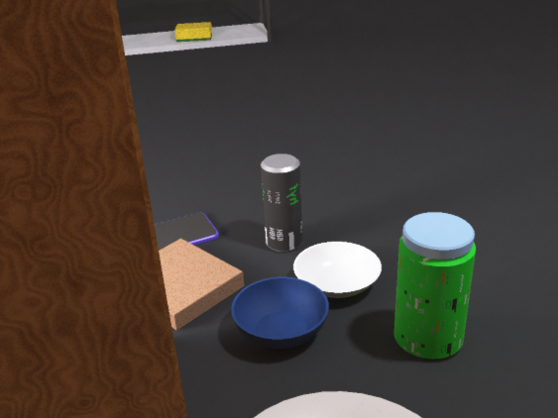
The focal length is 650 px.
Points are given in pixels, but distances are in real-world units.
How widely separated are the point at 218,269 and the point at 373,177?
37.5 centimetres

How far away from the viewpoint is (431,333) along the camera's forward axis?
0.701 metres

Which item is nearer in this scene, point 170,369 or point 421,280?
point 170,369

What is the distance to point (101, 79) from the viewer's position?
13.54 inches

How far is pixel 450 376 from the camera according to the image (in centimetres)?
70.2

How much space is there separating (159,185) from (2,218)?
2.483ft

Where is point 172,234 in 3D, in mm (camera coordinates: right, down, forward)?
(-159, 38, 964)

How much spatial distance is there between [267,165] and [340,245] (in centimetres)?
14.8

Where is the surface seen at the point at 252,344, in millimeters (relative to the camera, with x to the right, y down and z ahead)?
(-32, 160, 761)

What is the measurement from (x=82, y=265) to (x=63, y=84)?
0.115m

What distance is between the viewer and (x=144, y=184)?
1.269 feet

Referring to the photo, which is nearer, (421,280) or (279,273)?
(421,280)

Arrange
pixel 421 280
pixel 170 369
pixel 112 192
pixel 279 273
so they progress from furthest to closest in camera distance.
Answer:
pixel 279 273
pixel 421 280
pixel 170 369
pixel 112 192

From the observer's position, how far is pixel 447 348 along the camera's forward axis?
28.09 inches

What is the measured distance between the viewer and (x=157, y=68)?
1.681m

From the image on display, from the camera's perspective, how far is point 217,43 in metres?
1.824

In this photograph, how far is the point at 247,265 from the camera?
0.899 metres
